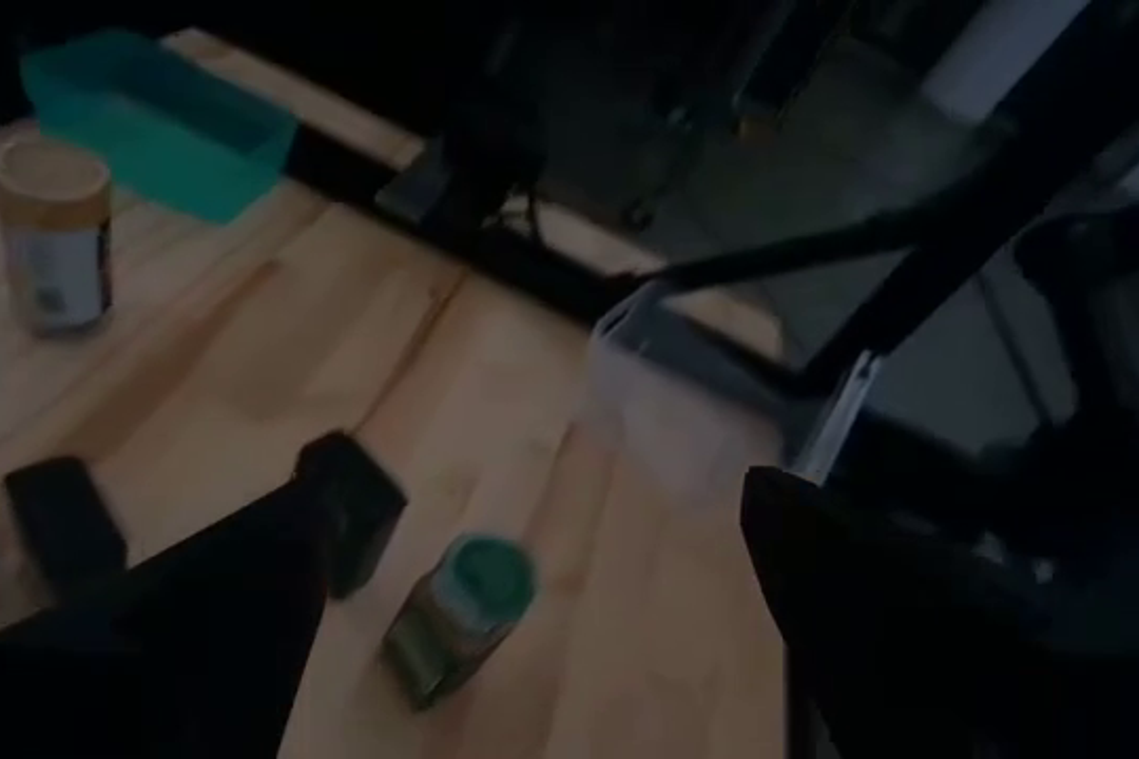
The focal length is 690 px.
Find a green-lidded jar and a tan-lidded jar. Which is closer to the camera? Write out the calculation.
Green-lidded jar: at (471, 597), depth: about 29.6 cm
Tan-lidded jar: at (49, 180), depth: about 37.8 cm
Compare the depths: 29.6 < 37.8
Answer: green-lidded jar
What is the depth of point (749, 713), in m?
0.428
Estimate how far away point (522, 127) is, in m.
0.568
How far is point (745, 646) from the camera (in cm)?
46.2
